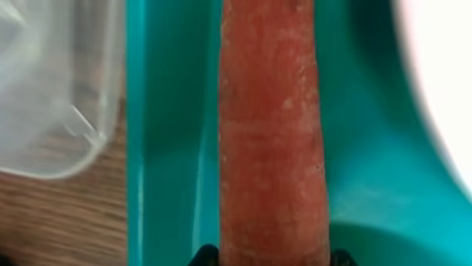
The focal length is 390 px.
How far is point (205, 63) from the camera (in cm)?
10.6
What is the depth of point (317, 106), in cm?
8.3
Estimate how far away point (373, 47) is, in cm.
9.8
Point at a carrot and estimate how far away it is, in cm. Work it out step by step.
Pixel: (275, 237)
Edges: (220, 129), (320, 128)
Size in the image = sqrt((320 - 220)^2 + (129 - 128)^2) = 100 px
Real size: about 2.1 cm
Depth = focal length * real size / size in the image = 390 * 2.1 / 100 = 8.2 cm
